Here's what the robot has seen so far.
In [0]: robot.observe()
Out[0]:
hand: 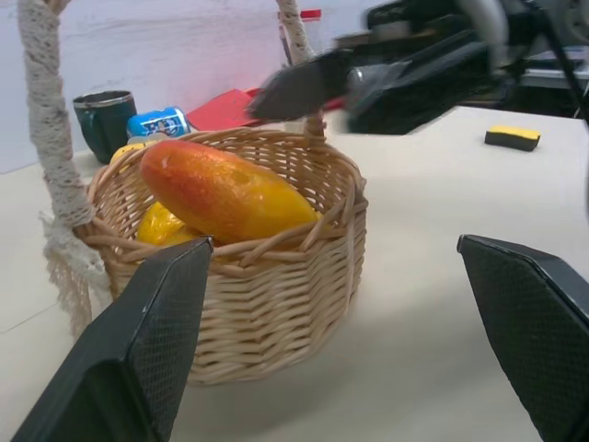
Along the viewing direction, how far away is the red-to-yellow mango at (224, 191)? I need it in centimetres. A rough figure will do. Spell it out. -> Twenty-one centimetres
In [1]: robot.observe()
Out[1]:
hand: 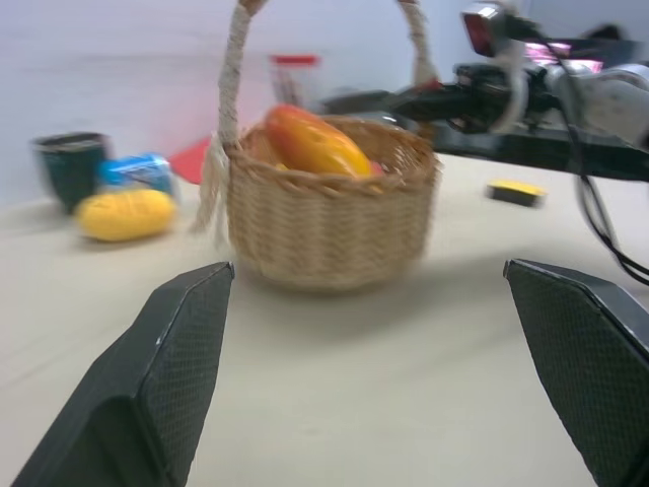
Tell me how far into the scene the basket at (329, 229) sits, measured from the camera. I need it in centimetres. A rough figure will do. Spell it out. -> Thirty centimetres
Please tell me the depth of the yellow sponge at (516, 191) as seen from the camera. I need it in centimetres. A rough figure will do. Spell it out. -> Fifty-six centimetres
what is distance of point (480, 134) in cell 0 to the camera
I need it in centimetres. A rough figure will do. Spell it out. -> Fifty-nine centimetres
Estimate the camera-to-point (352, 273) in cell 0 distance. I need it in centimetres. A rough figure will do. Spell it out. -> Twenty-three centimetres
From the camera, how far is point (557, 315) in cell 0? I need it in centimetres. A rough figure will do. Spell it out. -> Six centimetres
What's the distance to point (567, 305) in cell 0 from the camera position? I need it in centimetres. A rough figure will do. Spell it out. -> Six centimetres
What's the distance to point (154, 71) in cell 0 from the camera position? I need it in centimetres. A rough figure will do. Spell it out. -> Sixty-six centimetres
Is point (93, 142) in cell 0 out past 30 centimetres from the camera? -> Yes
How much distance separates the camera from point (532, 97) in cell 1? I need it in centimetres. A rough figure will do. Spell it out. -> Thirty-six centimetres
